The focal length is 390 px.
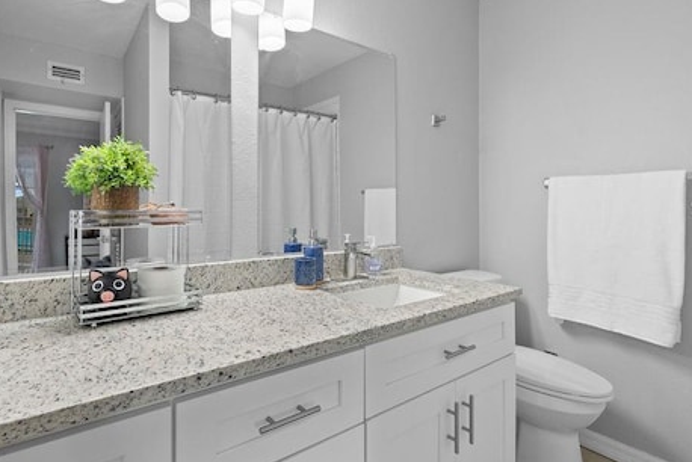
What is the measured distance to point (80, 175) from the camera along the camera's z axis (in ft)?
3.13

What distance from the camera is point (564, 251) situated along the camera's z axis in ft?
6.92

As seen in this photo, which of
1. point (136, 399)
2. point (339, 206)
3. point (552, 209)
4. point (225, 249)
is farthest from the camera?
point (552, 209)

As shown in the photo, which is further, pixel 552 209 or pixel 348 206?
pixel 552 209

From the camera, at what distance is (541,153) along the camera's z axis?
2250 mm

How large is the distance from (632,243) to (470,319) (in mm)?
1079

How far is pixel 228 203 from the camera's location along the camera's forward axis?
53.8 inches

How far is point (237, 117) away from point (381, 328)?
0.91 meters

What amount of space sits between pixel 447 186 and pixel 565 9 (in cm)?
107

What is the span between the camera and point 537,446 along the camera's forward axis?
6.03ft

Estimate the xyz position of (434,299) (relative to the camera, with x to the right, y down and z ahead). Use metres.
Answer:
(0.27, 0.21, 1.31)

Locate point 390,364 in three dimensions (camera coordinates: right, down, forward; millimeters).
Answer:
(104, 340, 1053)

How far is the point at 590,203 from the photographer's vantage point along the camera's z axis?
80.1 inches

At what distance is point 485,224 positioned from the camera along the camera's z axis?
250cm

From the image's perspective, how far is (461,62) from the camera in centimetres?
235

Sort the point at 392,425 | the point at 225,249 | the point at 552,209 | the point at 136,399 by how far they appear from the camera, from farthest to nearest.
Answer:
1. the point at 552,209
2. the point at 225,249
3. the point at 392,425
4. the point at 136,399

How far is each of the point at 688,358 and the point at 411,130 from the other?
1.52 meters

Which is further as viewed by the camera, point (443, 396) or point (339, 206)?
point (339, 206)

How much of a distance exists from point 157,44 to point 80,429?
113cm

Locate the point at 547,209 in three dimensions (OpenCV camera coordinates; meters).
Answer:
(1.03, -0.13, 2.21)

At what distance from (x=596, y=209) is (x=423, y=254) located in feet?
2.66

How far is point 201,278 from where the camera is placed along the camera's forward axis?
49.2 inches

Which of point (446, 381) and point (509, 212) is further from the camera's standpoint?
point (509, 212)
